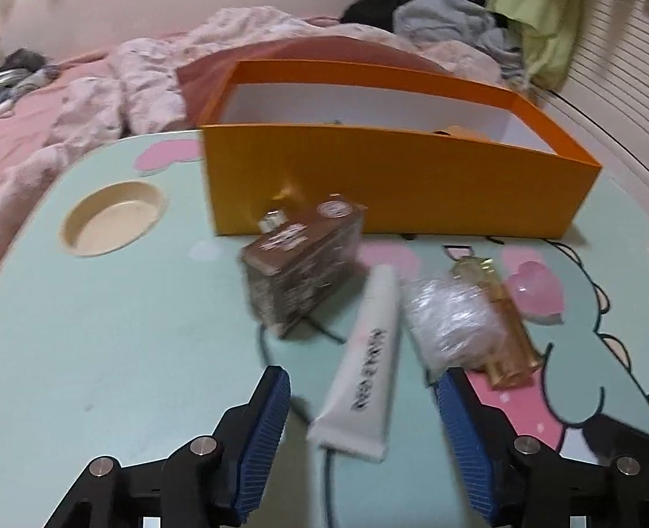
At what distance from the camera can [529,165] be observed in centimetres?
17.3

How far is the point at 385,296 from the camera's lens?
0.150 metres

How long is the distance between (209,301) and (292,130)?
88 millimetres

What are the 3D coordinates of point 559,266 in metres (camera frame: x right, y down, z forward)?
(0.155, 0.000, 0.202)

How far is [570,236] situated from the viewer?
9.02 inches

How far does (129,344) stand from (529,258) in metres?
0.232

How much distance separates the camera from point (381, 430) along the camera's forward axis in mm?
121

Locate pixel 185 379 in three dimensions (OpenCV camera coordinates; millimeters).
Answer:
(-58, 46, 136)

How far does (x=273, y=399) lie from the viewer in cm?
10.0

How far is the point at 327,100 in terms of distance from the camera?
263 mm

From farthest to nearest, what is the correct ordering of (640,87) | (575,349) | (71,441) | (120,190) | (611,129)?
(611,129) > (640,87) > (120,190) > (575,349) > (71,441)

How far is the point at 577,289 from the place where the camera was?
0.617 feet

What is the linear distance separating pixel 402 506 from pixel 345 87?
0.887 feet

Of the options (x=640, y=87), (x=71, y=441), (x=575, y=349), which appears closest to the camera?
(x=71, y=441)

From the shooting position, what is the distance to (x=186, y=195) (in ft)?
0.739

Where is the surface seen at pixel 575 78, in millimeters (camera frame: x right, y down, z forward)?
(642, -509, 688)

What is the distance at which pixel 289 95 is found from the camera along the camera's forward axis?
0.845 feet

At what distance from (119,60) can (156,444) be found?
2.775 feet

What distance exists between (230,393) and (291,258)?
5.9cm

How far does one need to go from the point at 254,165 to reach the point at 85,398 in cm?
13.2

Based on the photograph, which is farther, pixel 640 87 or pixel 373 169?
pixel 640 87
